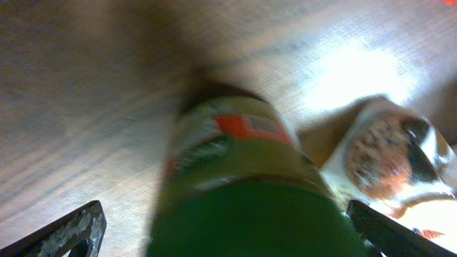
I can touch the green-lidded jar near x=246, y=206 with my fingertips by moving five millimetres to the right, thirty millimetres up and twenty-nine millimetres back.
